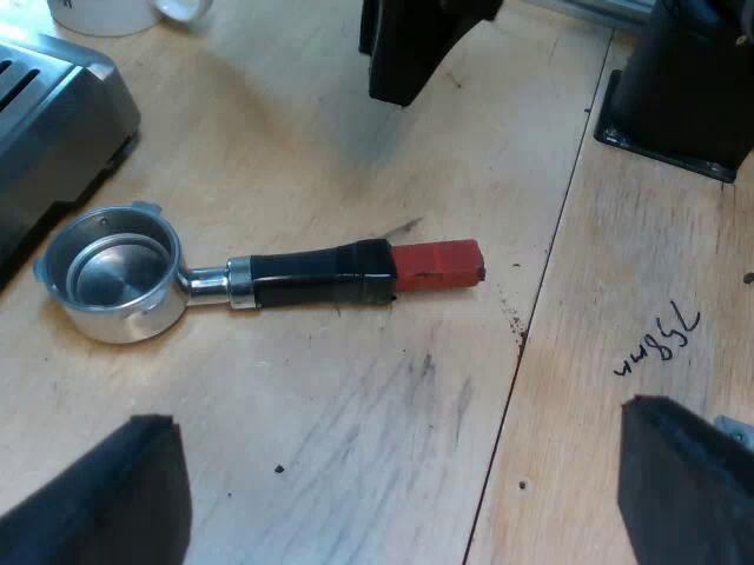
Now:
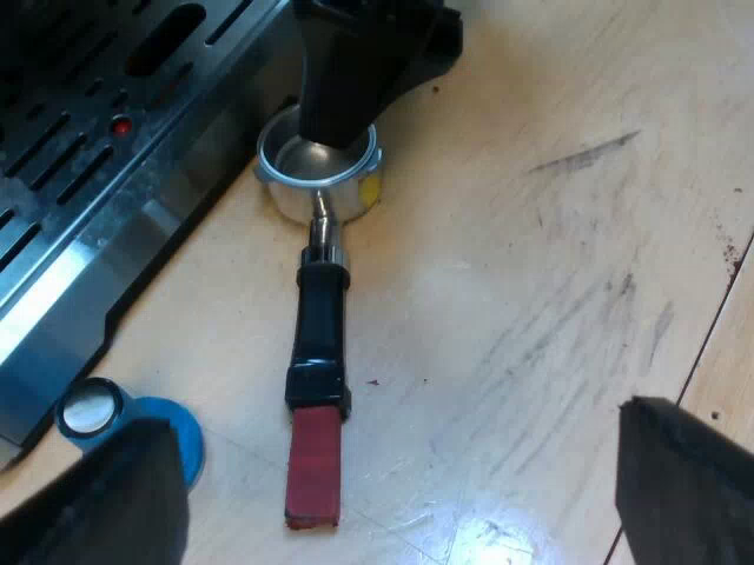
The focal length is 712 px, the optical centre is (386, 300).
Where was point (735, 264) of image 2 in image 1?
[522, 334]
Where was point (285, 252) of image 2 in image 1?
[59, 371]
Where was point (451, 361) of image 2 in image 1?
[258, 469]
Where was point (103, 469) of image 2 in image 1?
on the gripper
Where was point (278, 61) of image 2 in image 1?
[39, 167]
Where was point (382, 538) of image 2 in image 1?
out of view
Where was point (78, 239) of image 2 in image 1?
out of view
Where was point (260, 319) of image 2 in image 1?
[33, 452]
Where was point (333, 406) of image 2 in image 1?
hidden
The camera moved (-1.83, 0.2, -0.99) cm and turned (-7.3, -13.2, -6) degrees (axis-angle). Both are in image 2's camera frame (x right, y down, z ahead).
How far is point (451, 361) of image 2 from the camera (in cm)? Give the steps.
Same point in image 1: (258, 469)
Lens distortion: small
With the camera's turn undone = (258, 469) rotated by (7.3, 13.2, 6) degrees = (413, 368)
Disparity in x = 413 − 451 = -38 px
Pixels from centre = 413 − 386 = 27 px
Depth = (focal length × move right − pixels from centre × move ahead) ÷ disparity = (712 × (-1.83) − 27 × (-0.99)) ÷ (-38) = (-1302.96 − (-26.73)) ÷ (-38) = -1276.23 ÷ (-38) = 33.6 cm
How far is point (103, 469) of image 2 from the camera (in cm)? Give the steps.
Same point in image 1: it moves with the camera, so can't triangulate
Estimated depth ≈ 9.6 cm
